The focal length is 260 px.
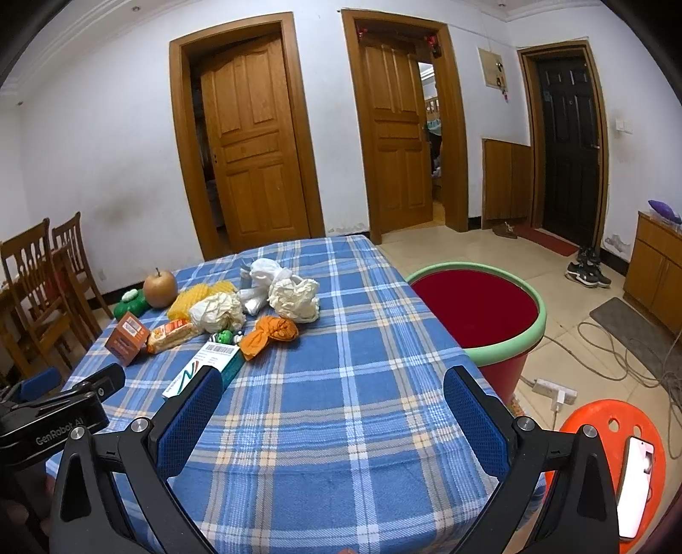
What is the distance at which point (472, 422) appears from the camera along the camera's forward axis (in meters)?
0.077

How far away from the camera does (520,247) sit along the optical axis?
1775mm

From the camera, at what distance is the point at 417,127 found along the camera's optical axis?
2076 mm

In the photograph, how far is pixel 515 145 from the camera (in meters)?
1.817

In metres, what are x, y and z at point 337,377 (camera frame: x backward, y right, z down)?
(-0.234, 0.002, 0.079)

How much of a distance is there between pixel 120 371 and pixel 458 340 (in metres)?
0.542

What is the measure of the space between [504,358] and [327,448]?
20.5 cm

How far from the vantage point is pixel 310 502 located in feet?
0.430

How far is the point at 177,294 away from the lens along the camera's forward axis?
16.64 inches

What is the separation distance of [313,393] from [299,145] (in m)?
1.906

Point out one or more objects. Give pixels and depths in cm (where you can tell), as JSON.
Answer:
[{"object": "power strip", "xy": [554, 390]}, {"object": "medicine box", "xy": [213, 356], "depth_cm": 24.6}, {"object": "orange stool", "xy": [614, 448]}]

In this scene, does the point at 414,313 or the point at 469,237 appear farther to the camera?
the point at 469,237

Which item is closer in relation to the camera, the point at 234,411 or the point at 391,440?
the point at 391,440

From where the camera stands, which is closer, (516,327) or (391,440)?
(391,440)

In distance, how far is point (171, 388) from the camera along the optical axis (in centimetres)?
20.6

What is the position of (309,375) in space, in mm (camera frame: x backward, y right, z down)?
(-240, -25, 79)

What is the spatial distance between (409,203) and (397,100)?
39.89 inches

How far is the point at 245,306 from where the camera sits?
337mm
